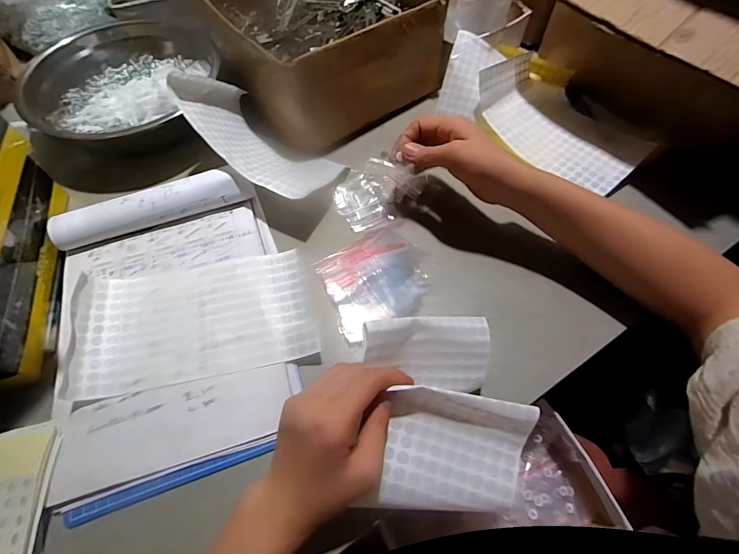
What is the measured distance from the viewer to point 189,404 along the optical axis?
34.2 centimetres

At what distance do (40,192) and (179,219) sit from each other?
0.150 m

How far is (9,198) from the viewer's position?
1.199 ft

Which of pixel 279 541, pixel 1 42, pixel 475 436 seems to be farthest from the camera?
pixel 1 42

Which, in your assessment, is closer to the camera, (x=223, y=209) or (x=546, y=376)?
(x=546, y=376)

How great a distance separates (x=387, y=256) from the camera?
0.424 m

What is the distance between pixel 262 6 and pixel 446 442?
2.188ft

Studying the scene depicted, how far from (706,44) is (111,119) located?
688 mm

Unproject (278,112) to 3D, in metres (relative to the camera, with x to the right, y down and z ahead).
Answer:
(-0.120, -0.217, 0.492)

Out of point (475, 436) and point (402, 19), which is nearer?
point (475, 436)

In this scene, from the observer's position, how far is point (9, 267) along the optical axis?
34.9cm

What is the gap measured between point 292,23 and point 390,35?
193 millimetres

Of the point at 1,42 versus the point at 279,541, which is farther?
the point at 1,42

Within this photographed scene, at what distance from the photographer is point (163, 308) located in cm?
39.1

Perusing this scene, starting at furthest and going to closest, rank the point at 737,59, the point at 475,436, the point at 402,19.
the point at 402,19 → the point at 737,59 → the point at 475,436

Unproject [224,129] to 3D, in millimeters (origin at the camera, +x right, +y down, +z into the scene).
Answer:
(-181, -184, 465)

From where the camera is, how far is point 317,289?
1.313 feet

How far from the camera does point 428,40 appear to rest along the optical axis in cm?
50.6

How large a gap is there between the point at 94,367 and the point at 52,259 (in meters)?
0.148

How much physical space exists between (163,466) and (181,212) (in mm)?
265

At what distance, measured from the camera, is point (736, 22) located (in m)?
0.362

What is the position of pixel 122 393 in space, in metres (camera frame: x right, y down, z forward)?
(-0.229, 0.108, 0.345)

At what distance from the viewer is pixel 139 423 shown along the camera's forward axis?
331mm
